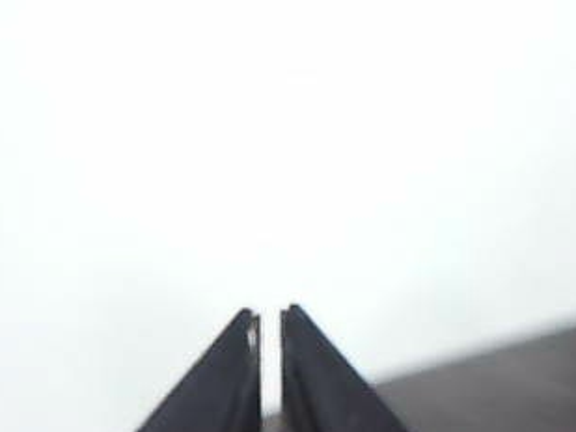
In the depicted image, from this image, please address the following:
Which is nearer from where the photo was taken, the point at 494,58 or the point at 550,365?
the point at 494,58

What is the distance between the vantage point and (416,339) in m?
0.886

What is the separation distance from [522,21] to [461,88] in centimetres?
9.0

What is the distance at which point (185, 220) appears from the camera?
30.29 inches

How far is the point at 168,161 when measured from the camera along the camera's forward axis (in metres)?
0.746

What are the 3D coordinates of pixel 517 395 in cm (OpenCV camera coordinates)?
(22.0, 17.1, 84.0)

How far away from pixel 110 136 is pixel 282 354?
637mm

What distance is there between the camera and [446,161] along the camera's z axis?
832 millimetres

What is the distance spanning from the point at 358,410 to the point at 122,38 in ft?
2.131

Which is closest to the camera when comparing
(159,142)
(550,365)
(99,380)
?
(159,142)

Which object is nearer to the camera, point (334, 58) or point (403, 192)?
point (334, 58)

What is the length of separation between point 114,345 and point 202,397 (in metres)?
0.713

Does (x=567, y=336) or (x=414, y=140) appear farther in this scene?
(x=567, y=336)

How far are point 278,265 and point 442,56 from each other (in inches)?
9.98

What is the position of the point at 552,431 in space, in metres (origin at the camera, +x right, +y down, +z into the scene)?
(0.236, 0.191, 0.787)

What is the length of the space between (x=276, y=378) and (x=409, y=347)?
792 mm

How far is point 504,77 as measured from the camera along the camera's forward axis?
2.705 feet

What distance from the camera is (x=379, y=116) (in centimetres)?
79.7

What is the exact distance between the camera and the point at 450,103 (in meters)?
0.815

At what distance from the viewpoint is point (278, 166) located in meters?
0.781

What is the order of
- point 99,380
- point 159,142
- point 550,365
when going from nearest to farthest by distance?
point 159,142 < point 99,380 < point 550,365

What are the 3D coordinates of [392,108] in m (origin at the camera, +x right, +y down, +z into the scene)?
(0.099, -0.102, 0.799)

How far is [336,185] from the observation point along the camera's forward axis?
2.643ft
